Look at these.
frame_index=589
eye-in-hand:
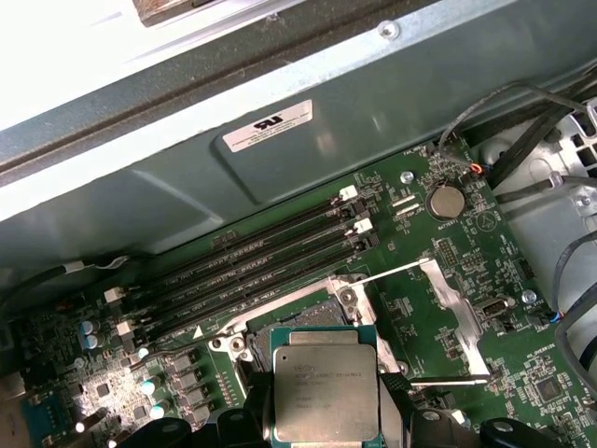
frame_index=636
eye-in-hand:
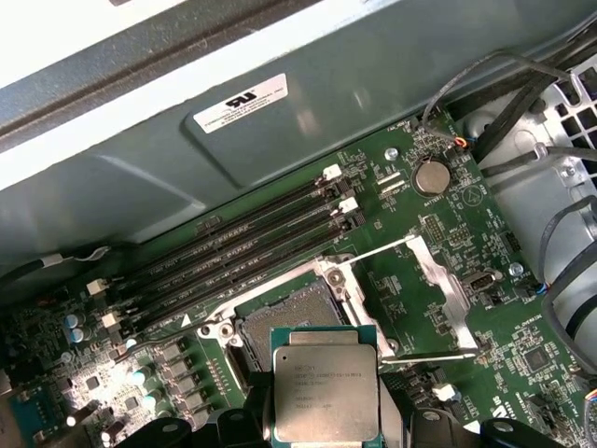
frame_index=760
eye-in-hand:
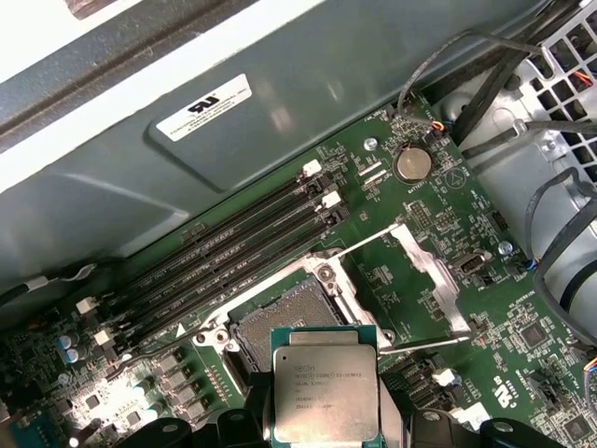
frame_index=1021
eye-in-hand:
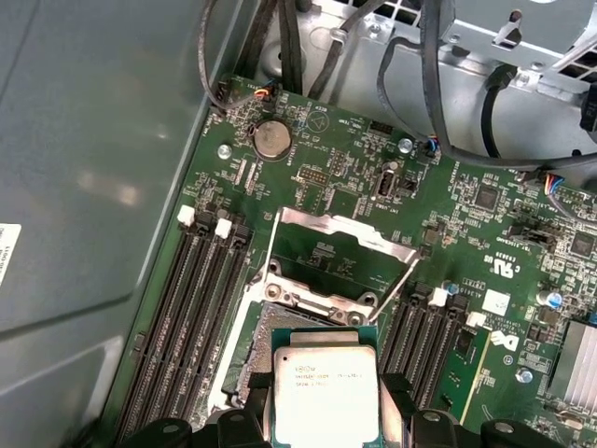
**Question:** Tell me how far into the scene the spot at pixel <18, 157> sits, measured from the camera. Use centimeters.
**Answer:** 9.5 cm

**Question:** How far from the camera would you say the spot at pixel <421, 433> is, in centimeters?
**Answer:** 10.0 cm

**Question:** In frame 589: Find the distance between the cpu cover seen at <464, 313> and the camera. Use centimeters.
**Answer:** 21.8 cm

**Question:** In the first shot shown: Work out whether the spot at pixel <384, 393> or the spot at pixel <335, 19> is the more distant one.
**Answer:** the spot at pixel <384, 393>

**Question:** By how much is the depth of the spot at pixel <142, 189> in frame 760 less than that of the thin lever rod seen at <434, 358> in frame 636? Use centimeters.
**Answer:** 6.6 cm

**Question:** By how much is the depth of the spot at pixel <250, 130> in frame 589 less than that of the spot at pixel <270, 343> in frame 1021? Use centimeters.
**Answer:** 8.1 cm

